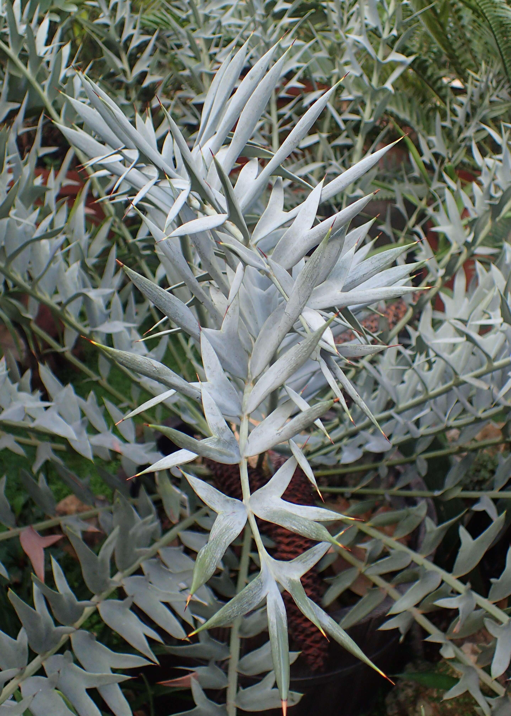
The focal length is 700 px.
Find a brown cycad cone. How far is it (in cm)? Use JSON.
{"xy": [310, 580], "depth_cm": 64.0}
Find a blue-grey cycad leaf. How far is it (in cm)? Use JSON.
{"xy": [289, 145], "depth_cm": 41.1}
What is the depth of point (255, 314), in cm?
45.3
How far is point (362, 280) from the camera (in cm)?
41.4
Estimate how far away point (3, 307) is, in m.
0.65
